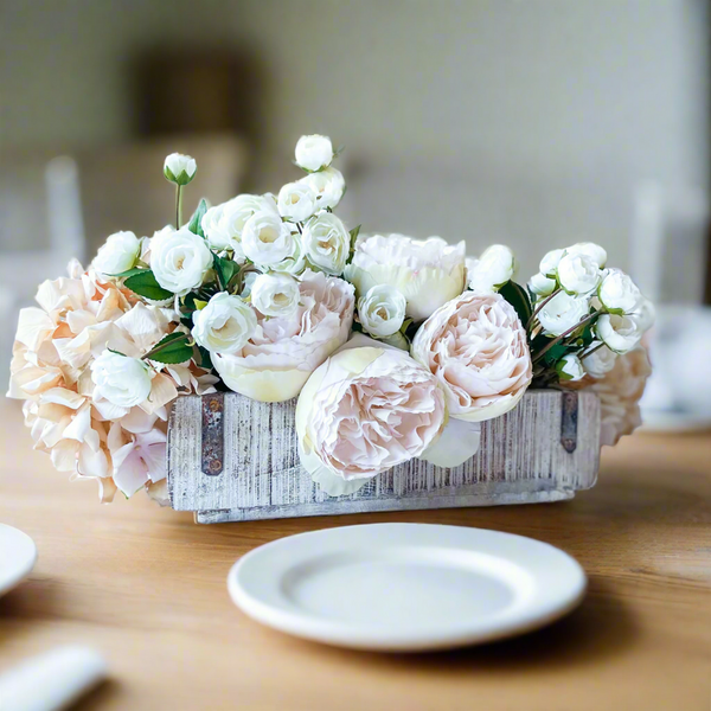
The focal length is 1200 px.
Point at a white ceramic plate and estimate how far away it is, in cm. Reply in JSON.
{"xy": [405, 584], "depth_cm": 72.5}
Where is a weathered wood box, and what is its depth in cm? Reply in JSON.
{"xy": [275, 482], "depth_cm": 86.0}
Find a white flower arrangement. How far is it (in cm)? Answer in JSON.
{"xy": [312, 334], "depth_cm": 79.9}
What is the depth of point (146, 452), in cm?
85.6
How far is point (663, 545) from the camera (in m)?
0.83
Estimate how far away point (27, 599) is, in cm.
73.7
